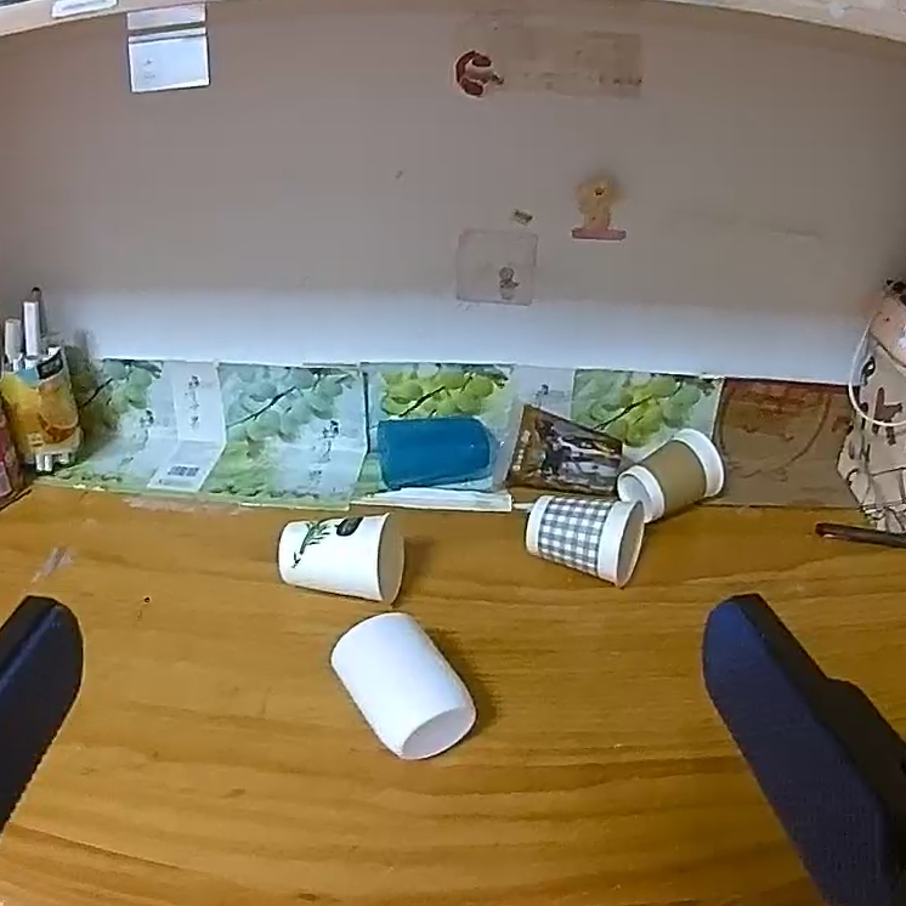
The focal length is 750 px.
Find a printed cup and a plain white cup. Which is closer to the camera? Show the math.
Printed cup: pixel (352, 556), depth: about 54.1 cm
Plain white cup: pixel (385, 661), depth: about 44.8 cm
Comparison: 44.8 < 54.1
Closer to the camera: plain white cup
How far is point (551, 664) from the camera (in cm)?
50.6
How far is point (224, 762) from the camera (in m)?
0.430
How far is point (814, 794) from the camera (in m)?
0.070
